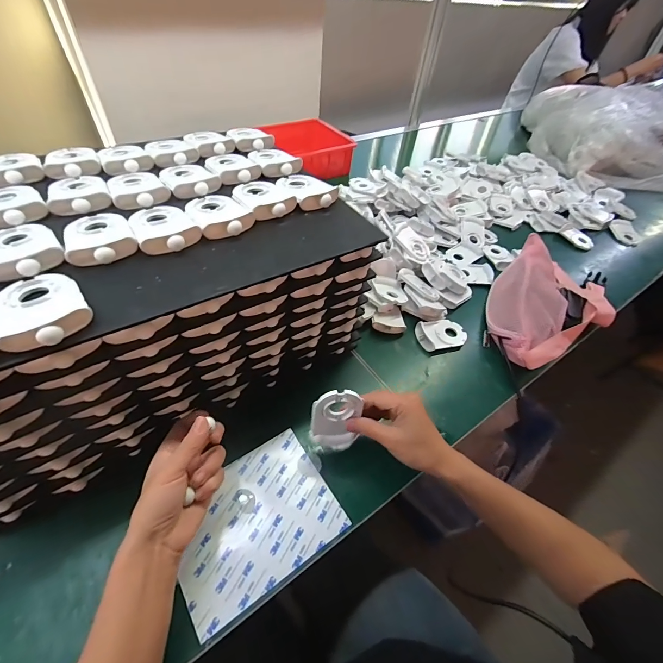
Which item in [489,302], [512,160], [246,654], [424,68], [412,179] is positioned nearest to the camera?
[246,654]

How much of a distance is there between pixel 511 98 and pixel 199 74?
1795 mm

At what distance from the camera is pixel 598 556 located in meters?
0.336

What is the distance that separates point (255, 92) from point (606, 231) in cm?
122.6

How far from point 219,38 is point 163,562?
1.464 metres

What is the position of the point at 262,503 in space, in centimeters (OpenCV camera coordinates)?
(-7.9, 19.8, 39.1)

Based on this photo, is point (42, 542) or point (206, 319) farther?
point (42, 542)

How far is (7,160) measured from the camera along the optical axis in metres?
0.411

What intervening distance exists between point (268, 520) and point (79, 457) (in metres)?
0.211

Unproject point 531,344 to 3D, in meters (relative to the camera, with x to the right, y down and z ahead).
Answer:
(0.306, 0.020, 0.520)

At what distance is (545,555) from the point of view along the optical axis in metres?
0.349

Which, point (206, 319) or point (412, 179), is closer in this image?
point (206, 319)

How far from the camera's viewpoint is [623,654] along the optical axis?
1.005 ft

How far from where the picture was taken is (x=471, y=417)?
479 mm

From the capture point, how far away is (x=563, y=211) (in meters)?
0.914

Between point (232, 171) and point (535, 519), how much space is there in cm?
52.8

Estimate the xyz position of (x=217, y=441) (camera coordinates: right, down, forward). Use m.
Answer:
(-0.119, 0.115, 0.353)

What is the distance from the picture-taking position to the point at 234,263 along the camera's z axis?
33.6 cm

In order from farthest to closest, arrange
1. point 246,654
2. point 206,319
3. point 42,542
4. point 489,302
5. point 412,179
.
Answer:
point 412,179, point 489,302, point 246,654, point 42,542, point 206,319

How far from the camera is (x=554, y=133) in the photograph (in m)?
1.158

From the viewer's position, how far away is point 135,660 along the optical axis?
10.38 inches

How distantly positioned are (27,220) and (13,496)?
279mm

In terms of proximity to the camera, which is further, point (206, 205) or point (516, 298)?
point (516, 298)
